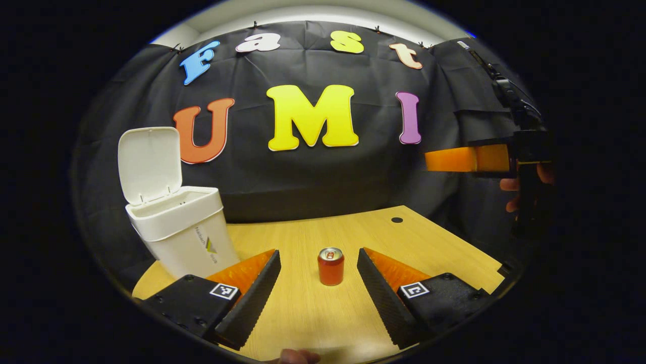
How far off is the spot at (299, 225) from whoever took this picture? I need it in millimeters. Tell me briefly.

The camera sees the spot at (299, 225) at a depth of 652 millimeters.

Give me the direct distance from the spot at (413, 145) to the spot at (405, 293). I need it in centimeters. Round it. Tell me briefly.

Between the spot at (413, 145) and the spot at (405, 293), the distance is 77 centimeters.

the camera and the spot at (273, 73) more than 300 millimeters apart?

yes

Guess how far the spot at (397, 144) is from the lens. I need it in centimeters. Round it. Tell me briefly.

The estimated depth of the spot at (397, 144) from the camera is 64 centimeters.

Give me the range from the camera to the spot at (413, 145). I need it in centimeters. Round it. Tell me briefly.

From the lens, the spot at (413, 145) is about 65 centimeters away.

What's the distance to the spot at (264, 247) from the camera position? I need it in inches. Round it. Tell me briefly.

Measured from the camera, the spot at (264, 247) is 20 inches away.

